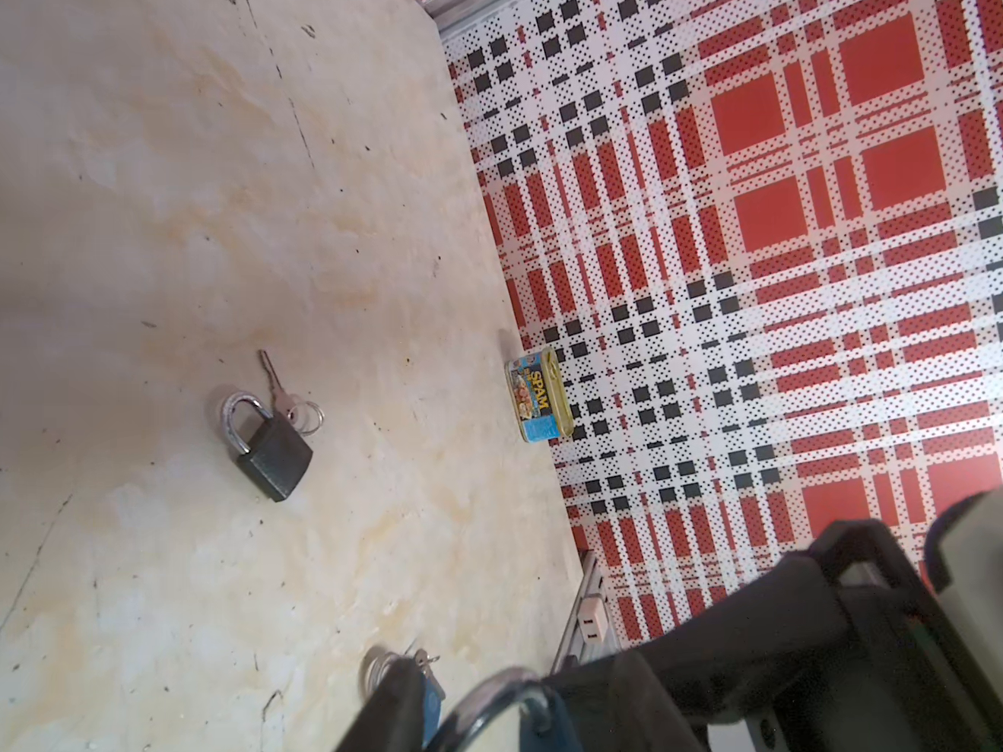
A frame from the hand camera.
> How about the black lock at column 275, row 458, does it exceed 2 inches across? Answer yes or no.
No.
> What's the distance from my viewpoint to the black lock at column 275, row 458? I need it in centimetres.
24.9 centimetres.
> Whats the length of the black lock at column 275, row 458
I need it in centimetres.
4.9 centimetres.
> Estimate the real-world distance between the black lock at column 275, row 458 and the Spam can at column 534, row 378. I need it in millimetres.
370 millimetres.
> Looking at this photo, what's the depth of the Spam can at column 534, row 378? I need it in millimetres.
590 millimetres.
